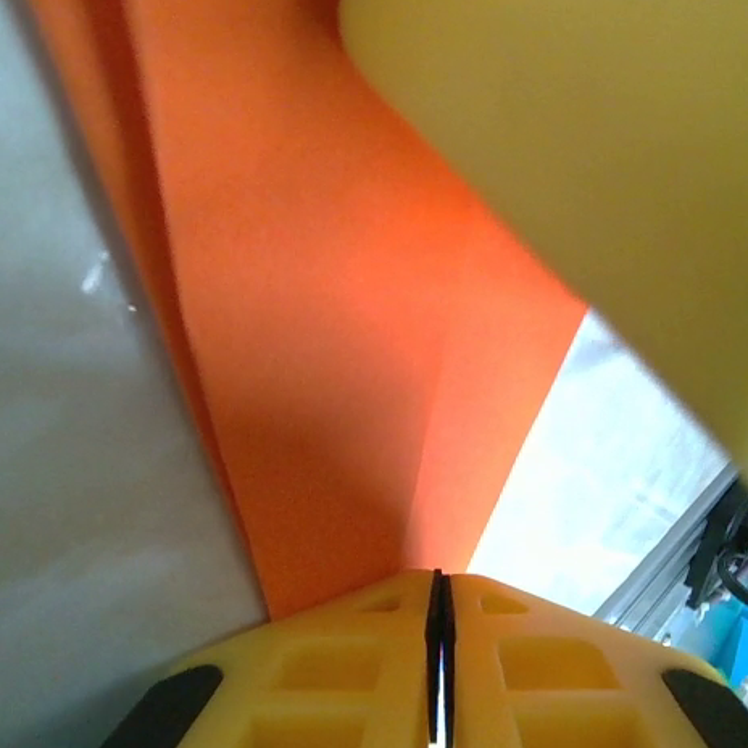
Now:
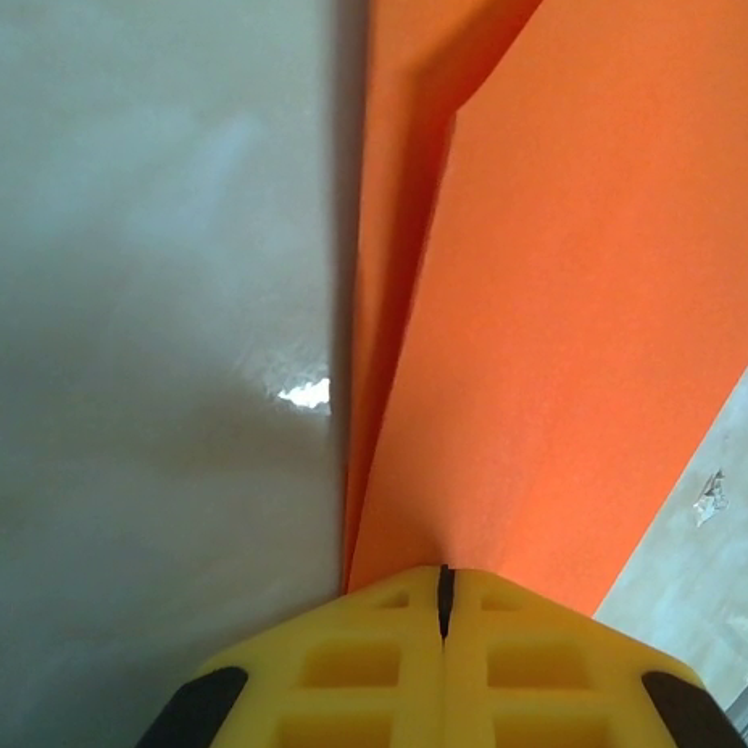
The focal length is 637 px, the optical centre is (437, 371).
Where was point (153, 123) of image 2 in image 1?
out of view
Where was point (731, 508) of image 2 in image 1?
hidden
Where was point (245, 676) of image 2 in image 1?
on the gripper
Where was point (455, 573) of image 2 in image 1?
on the gripper
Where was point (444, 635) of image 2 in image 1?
on the gripper
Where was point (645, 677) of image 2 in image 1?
on the gripper
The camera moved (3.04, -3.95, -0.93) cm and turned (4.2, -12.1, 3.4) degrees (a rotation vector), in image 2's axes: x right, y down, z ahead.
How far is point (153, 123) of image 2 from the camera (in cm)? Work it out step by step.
In image 1: out of view, so can't triangulate
Estimated depth: about 5.3 cm
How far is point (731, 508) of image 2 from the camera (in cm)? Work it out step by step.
In image 1: hidden, so can't triangulate
Estimated depth: about 16.1 cm
